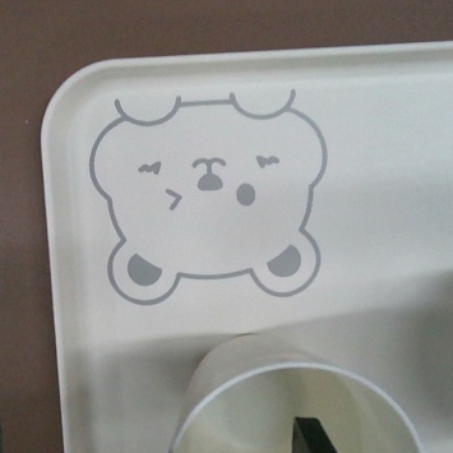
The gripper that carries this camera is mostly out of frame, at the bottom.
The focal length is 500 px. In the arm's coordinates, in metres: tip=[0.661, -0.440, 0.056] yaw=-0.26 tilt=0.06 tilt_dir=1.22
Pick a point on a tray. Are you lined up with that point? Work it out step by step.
Tray: at (345, 200)
Going straight down, the gripper lands at: (154, 391)
Gap right in the image ≈ 0.086 m
Gap up in the image ≈ 0.084 m
Image right, in the arm's axes = (cos(yaw), sin(yaw)) = (cos(-0.26), sin(-0.26)) = (0.966, -0.257)
Image up, in the arm's axes = (-sin(yaw), cos(yaw)) = (0.257, 0.966)
Move = gap right * image right + gap up * image up = 0.086 * (0.966, -0.257) + 0.084 * (0.257, 0.966) = (0.105, 0.059) m
New position = tip + move = (0.661, -0.440) + (0.105, 0.059) = (0.766, -0.381) m
Length of the move = sqrt(0.105^2 + 0.059^2) = 0.120 m
Lined up (within 0.02 m)? 0.120 >= 0.02, so no
